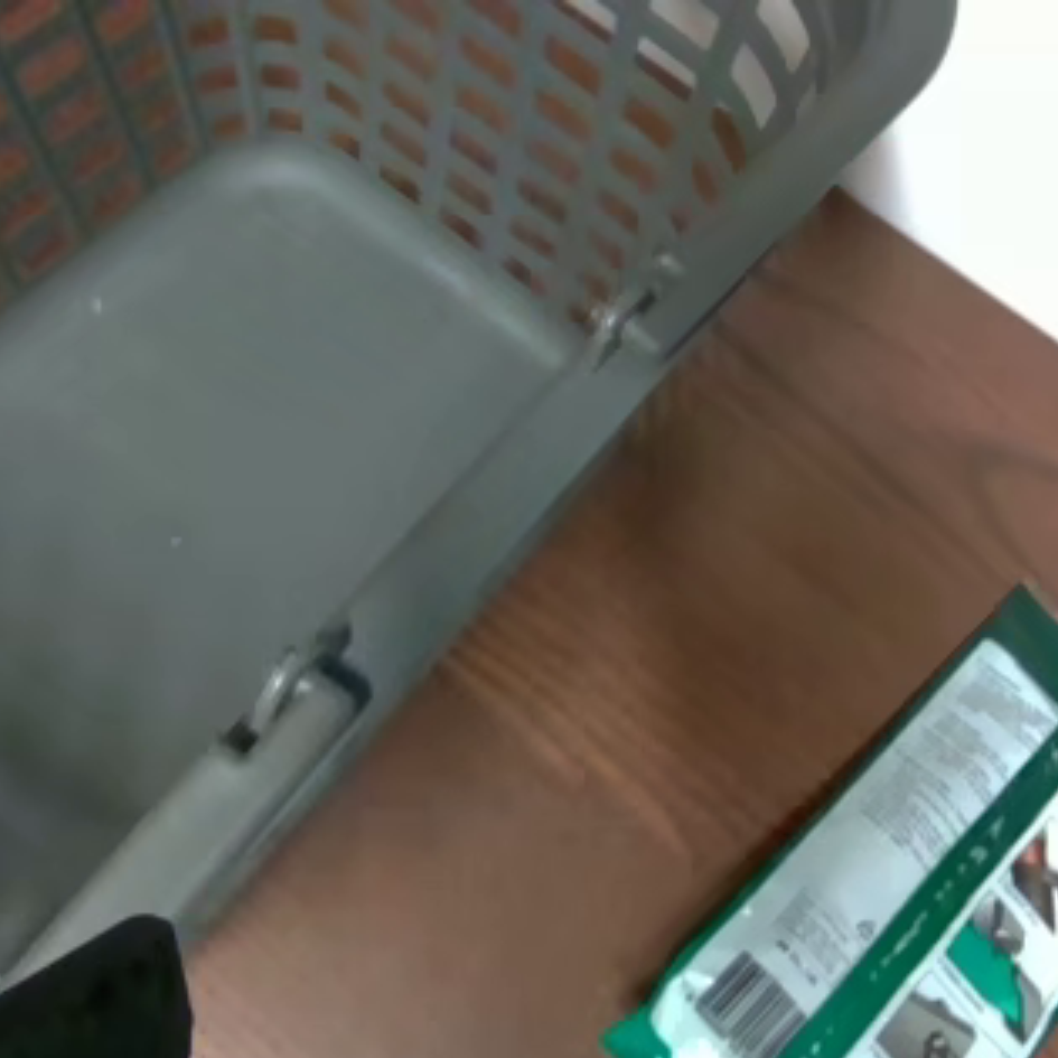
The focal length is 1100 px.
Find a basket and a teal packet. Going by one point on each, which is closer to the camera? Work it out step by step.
Basket: at (270, 267), depth ~ 50.5 cm
Teal packet: at (827, 1042), depth ~ 42.4 cm
Comparison: 42.4 < 50.5
Closer: teal packet
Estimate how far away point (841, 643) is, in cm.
51.4
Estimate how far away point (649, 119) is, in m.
0.390
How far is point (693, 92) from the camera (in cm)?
36.2
